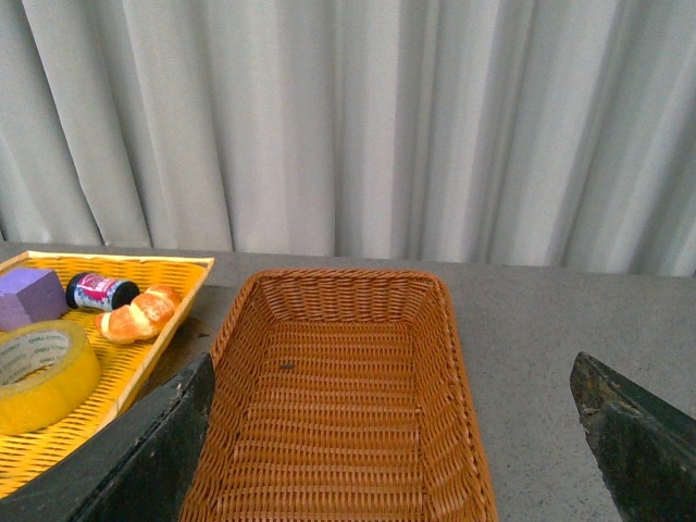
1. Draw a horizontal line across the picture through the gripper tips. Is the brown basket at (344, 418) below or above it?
below
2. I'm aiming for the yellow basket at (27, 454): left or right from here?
left
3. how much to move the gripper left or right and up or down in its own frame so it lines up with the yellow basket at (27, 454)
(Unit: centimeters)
left by 29.9 cm; down by 27.2 cm
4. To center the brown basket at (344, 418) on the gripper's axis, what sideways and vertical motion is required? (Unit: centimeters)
left by 1.3 cm; down by 26.5 cm
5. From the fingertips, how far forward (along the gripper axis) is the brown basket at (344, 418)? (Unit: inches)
approx. 8.3 in
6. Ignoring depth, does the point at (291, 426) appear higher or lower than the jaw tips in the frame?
lower
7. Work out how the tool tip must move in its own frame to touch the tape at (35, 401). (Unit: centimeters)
left by 29.9 cm; down by 23.8 cm; forward by 20.4 cm
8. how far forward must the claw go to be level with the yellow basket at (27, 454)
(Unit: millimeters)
approx. 175 mm
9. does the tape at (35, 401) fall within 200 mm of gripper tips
no
